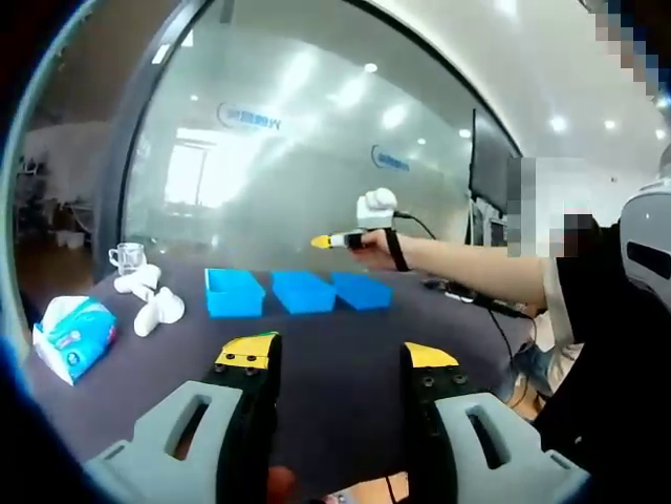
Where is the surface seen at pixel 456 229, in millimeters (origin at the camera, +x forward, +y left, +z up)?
(1360, -774, 87)

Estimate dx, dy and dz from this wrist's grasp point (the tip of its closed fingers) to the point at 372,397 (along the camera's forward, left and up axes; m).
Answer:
(0.109, -0.042, -0.148)

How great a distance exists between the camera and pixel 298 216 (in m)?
0.799

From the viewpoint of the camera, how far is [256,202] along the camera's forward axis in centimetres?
71.0

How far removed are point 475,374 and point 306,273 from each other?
19.37 inches

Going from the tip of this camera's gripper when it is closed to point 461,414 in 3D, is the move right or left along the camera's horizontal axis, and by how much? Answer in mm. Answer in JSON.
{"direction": "right", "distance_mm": 41}

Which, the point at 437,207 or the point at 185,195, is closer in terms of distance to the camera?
the point at 185,195

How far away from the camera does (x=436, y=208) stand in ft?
3.957

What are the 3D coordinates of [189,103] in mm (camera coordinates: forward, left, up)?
(510, 517, 470)

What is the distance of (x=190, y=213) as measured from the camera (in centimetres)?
59.9

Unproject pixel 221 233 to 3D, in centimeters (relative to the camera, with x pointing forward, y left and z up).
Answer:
(66.6, 40.1, 2.9)

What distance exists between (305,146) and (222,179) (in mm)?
322

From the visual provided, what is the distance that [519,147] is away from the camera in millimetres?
2070

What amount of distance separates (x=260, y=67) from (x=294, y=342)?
891mm

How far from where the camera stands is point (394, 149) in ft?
3.214

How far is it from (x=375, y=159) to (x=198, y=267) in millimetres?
828

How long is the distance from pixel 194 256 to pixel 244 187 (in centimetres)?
29.2

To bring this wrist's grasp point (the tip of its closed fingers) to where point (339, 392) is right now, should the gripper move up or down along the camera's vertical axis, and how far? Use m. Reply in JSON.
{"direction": "down", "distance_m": 0.141}

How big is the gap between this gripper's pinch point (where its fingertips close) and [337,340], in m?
0.282

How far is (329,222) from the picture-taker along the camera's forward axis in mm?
869

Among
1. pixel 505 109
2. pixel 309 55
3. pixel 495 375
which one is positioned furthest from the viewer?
pixel 505 109

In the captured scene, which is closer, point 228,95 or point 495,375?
point 495,375

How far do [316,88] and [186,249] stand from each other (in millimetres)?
769

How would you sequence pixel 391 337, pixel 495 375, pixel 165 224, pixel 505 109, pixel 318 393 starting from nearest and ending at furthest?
pixel 318 393, pixel 495 375, pixel 391 337, pixel 165 224, pixel 505 109

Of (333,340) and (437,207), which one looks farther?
(437,207)

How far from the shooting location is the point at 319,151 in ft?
2.606

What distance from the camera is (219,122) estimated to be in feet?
1.925
